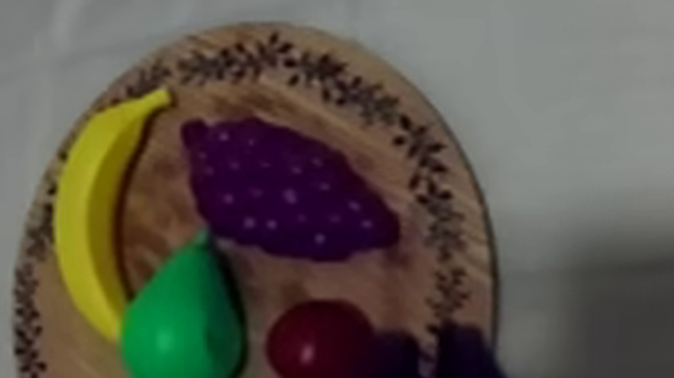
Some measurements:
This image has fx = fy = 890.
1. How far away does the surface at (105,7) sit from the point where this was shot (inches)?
~22in.
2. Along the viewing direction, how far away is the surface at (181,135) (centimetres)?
~47cm.
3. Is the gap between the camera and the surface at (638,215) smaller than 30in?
Yes.
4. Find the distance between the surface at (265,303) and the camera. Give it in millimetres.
~461mm.
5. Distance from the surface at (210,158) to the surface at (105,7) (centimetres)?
~19cm.
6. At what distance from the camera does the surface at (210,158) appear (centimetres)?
~44cm.
